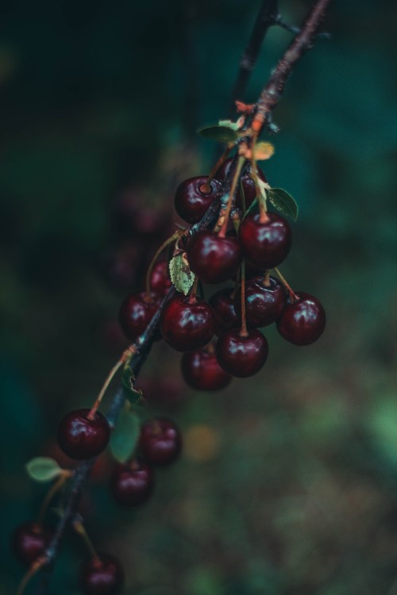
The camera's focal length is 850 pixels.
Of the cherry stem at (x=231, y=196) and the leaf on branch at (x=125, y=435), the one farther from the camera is the leaf on branch.
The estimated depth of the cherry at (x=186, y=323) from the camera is 27 centimetres.
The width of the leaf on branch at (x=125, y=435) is 1 centimetre.
